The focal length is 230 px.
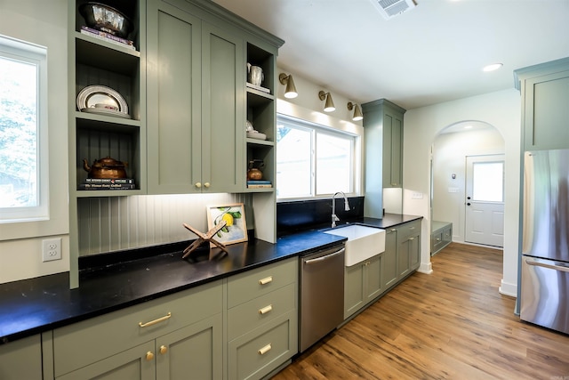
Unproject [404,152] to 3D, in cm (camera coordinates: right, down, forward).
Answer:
(194, -61, 379)

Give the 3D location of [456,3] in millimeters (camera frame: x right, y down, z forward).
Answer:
(1129, -1225, 1534)

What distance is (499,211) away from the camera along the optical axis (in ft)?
16.0

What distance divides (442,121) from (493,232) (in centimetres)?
321

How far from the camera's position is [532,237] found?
89.3 inches

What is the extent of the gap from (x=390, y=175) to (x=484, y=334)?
6.83 ft

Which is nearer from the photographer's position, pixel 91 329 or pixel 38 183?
pixel 91 329

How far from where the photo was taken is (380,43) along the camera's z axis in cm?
198

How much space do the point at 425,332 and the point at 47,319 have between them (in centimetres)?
271

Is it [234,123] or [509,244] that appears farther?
[509,244]

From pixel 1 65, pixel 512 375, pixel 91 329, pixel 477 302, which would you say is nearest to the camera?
pixel 91 329

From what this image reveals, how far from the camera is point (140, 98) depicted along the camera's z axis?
1324mm

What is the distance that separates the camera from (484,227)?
5.05 metres

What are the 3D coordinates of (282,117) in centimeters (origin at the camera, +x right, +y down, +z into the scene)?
(-2, -78, 254)

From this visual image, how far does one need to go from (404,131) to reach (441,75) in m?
1.30

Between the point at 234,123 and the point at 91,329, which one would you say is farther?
the point at 234,123

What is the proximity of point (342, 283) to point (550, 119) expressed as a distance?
251 cm

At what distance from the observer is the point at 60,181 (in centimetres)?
136

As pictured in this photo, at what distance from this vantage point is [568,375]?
169 centimetres

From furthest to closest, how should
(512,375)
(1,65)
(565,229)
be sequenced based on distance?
1. (565,229)
2. (512,375)
3. (1,65)

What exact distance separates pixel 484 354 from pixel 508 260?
1564 millimetres

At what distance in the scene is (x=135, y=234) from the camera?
1.59 meters

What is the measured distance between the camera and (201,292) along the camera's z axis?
126 cm
